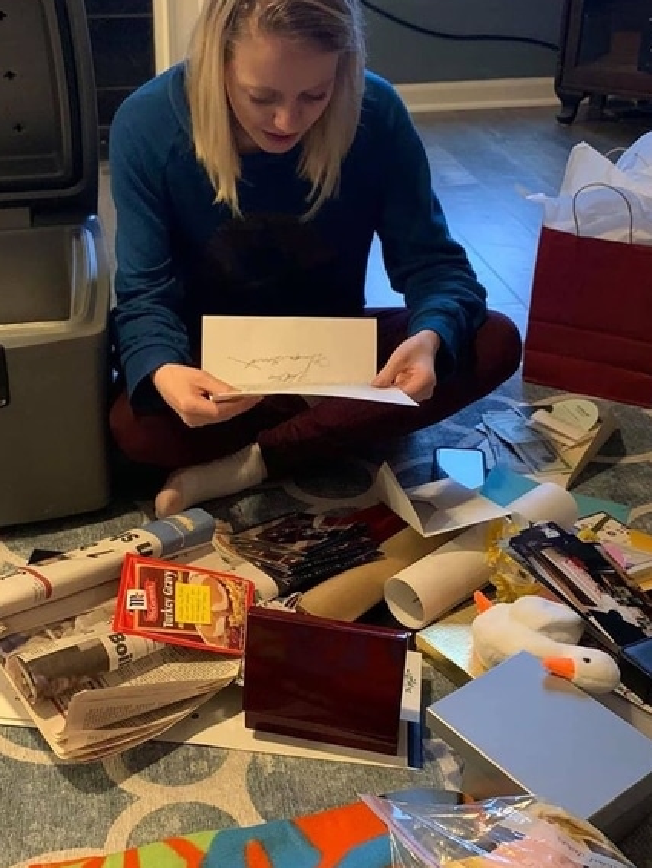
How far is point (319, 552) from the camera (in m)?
1.181
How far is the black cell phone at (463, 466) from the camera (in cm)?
135.2
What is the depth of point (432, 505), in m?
1.202
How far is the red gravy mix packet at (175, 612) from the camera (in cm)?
104.9
